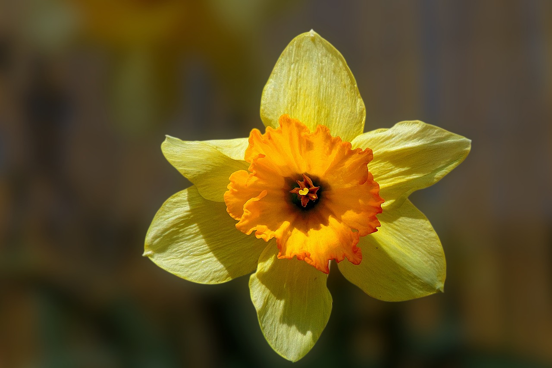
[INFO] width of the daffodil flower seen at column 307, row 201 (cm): 8.0
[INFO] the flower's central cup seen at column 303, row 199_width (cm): 3.6
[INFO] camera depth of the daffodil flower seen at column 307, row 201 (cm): 13.2
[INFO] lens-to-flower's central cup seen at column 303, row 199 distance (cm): 13.2
